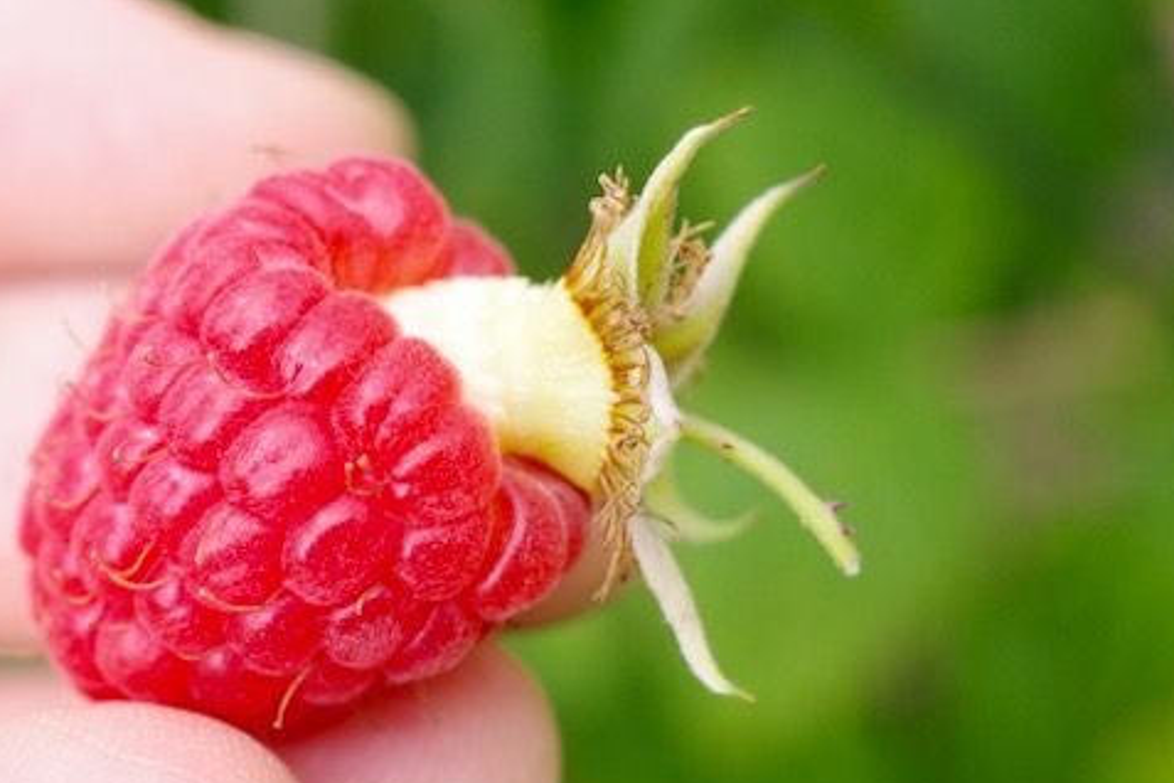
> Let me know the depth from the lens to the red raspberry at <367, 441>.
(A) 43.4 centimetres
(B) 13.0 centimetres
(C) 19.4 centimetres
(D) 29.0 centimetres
(B) 13.0 centimetres
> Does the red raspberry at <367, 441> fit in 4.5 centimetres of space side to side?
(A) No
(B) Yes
(B) Yes
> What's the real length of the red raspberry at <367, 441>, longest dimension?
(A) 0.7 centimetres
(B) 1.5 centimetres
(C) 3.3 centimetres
(C) 3.3 centimetres
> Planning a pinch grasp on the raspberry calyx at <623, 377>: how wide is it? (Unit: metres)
0.021 metres
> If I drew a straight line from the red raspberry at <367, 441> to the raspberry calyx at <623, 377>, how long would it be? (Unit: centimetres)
1.2 centimetres
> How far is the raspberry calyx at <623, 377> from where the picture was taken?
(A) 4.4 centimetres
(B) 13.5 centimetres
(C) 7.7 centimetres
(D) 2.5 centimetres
(B) 13.5 centimetres
